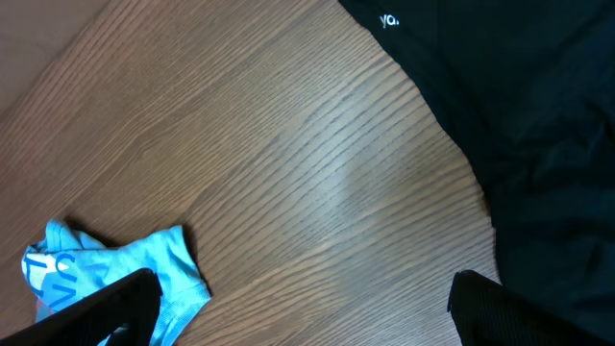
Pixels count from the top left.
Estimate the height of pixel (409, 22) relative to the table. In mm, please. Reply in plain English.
Pixel (409, 22) is 19 millimeters above the table.
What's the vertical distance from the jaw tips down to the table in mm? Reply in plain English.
The tool tip's height over the table is 234 millimeters.
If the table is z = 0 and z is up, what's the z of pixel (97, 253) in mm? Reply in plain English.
Measured up from the table, pixel (97, 253) is at 22 millimeters.
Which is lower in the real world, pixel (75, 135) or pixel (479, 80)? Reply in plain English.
The one that's lower is pixel (75, 135).
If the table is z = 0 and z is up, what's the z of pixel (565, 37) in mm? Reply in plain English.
Measured up from the table, pixel (565, 37) is at 23 millimeters.
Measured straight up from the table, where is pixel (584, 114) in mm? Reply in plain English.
Measured up from the table, pixel (584, 114) is at 20 millimeters.
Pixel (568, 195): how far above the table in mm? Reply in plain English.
Pixel (568, 195) is 23 millimeters above the table.
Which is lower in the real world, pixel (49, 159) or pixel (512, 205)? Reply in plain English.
Of pixel (49, 159) and pixel (512, 205), pixel (49, 159) is lower.
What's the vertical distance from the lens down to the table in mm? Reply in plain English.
The lens's height over the table is 323 millimeters.
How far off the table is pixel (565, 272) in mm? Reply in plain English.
Relative to the table, the height of pixel (565, 272) is 15 millimeters.
